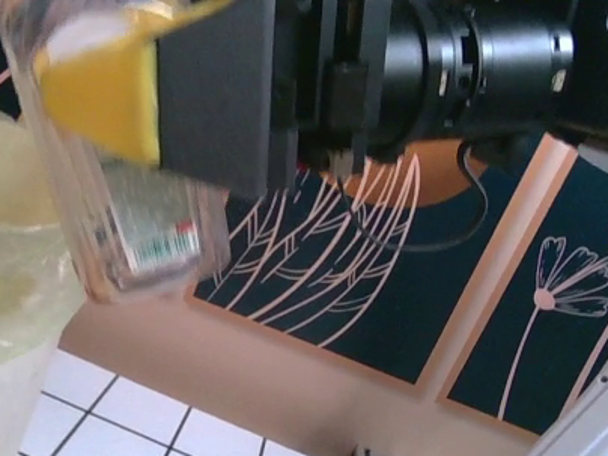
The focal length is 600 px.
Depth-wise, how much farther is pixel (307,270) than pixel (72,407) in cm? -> ~11.9 centimeters
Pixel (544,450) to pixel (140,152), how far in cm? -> ~40.0 centimeters
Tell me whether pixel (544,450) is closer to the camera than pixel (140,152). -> no
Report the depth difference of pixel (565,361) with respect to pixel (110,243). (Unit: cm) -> ~56.3 centimeters
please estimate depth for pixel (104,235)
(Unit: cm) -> ~19.1 centimeters
